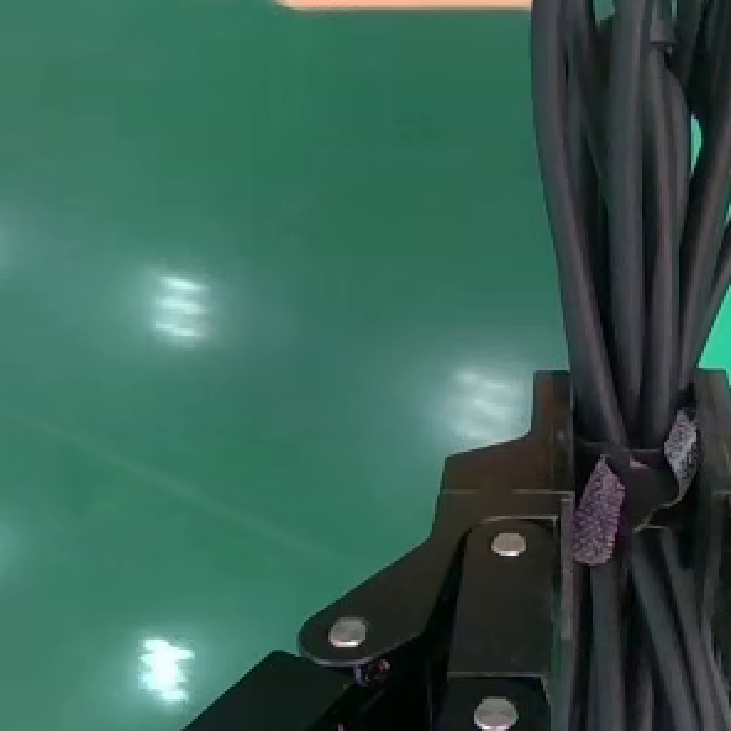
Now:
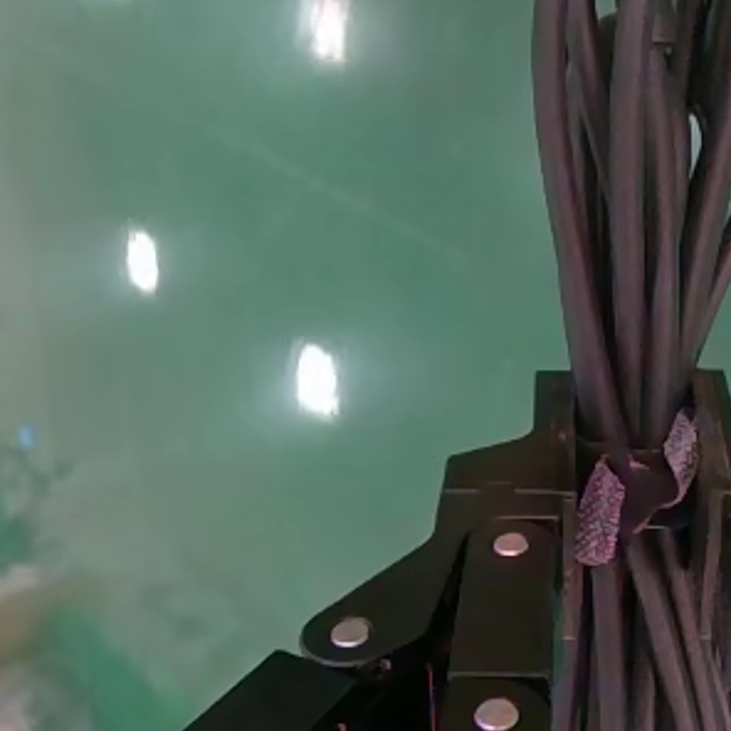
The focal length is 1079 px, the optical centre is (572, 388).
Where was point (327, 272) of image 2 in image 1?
[154, 563]
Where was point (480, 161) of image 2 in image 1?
[305, 448]
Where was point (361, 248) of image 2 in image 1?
[189, 537]
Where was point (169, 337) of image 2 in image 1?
out of view
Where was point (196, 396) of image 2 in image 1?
[13, 700]
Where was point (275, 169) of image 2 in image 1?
[101, 460]
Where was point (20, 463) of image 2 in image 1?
out of view
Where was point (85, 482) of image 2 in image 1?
out of view
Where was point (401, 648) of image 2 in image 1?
on the gripper
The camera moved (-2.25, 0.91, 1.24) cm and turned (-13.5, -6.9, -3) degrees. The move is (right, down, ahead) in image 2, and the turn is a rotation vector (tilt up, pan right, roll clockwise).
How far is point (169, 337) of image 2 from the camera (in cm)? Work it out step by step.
Match in image 1: out of view, so can't triangulate
Depth by eye ~ 85.3 cm
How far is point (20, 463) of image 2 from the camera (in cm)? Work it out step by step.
Match in image 1: out of view, so can't triangulate
Depth by eye ~ 116.8 cm
